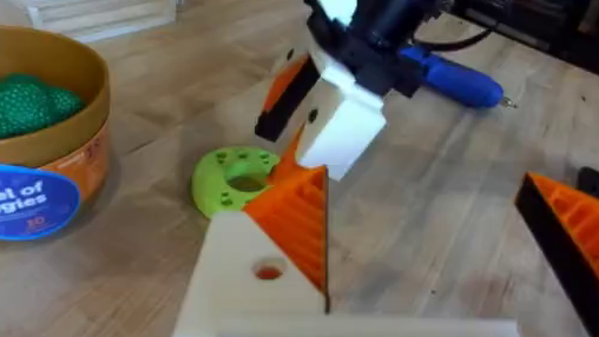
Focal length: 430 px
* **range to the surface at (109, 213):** 337 millimeters
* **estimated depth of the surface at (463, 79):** 568 millimeters
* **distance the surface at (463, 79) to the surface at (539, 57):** 351 millimeters
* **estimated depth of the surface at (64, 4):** 498 millimeters
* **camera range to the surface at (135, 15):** 567 millimeters
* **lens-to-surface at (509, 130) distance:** 560 millimeters
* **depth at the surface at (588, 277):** 118 millimeters
